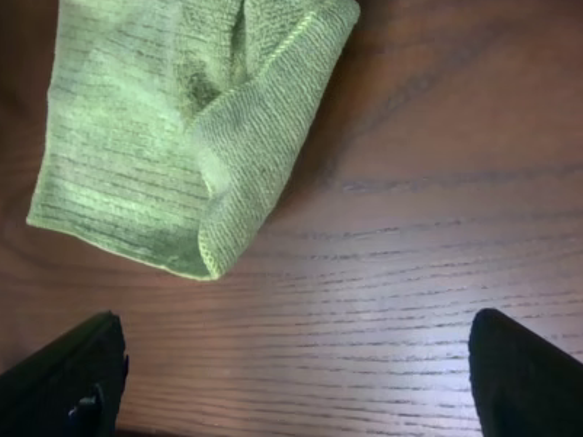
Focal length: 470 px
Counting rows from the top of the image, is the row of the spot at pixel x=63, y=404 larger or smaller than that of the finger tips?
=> Larger.
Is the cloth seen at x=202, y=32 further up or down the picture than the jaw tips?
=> Up.
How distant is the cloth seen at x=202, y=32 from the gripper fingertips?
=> 16.5 cm.
